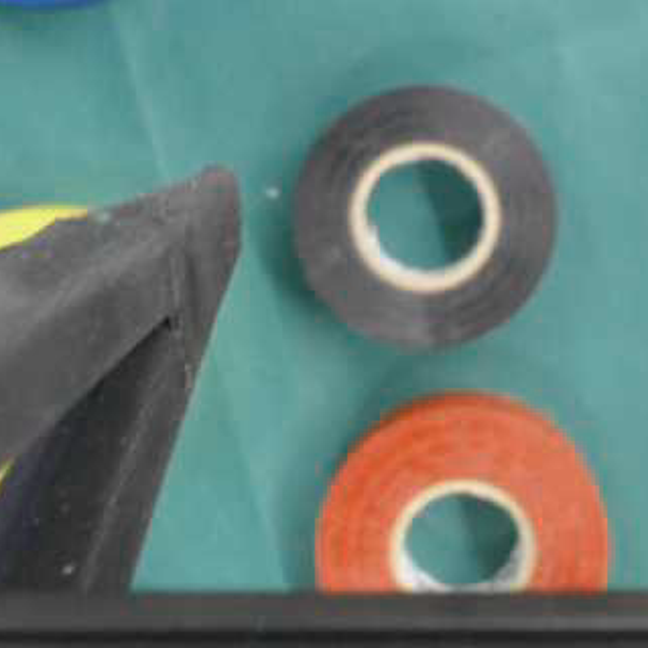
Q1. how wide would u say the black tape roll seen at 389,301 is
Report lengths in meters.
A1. 0.066m.

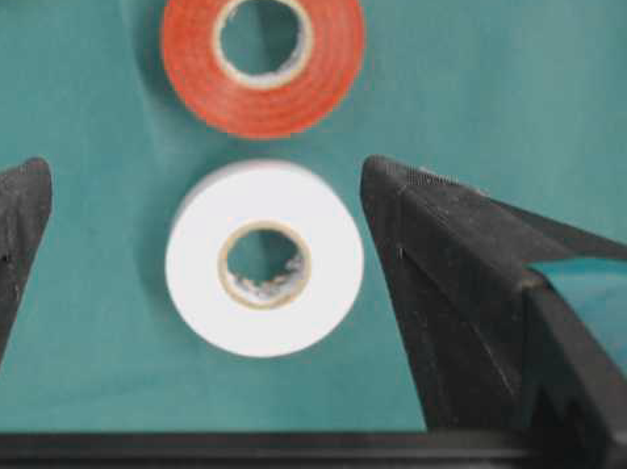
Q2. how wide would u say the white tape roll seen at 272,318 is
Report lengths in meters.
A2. 0.076m.

